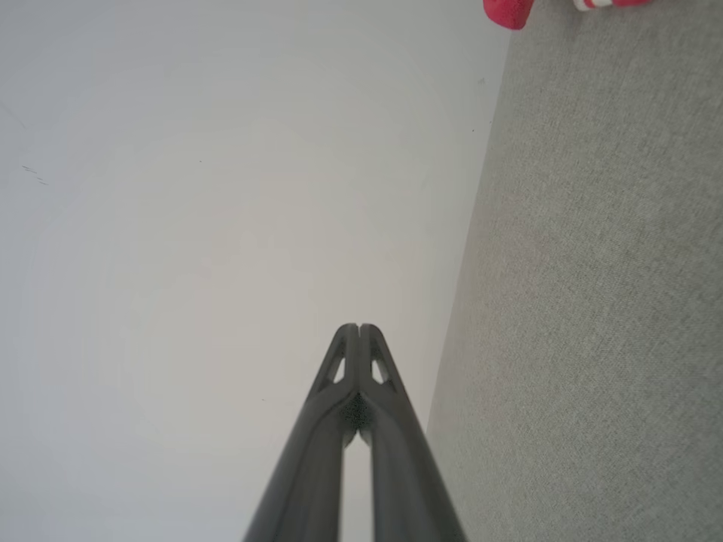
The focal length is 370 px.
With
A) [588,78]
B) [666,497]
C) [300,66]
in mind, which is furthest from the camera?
[300,66]

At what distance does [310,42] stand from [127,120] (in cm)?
27.4

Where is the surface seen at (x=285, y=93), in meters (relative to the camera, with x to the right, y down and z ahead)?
(-0.110, -0.254, 0.547)

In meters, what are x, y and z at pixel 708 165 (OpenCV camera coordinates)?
(0.118, -0.036, 0.126)

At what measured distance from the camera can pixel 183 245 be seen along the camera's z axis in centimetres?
57.8

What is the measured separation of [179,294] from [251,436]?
12.43 inches

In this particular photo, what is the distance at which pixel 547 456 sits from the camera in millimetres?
205

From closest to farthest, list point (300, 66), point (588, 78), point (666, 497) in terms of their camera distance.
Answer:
point (666, 497) < point (588, 78) < point (300, 66)

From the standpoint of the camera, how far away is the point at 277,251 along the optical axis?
2.016 ft

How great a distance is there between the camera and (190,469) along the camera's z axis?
2.349 ft

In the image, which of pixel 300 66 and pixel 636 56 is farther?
pixel 300 66

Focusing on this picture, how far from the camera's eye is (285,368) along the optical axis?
0.670 m

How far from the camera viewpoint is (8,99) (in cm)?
47.5

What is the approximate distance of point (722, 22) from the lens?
0.400 feet

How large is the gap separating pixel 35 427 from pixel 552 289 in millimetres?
873

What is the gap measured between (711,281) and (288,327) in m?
0.584

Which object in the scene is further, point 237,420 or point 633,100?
point 237,420

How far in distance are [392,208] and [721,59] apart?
1.640ft

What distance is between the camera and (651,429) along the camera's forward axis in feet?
0.466

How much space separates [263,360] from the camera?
653 mm

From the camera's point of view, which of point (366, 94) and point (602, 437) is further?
point (366, 94)

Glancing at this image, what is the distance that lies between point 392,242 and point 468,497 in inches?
15.89

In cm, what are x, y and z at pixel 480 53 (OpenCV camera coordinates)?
(16.9, -30.8, 54.6)
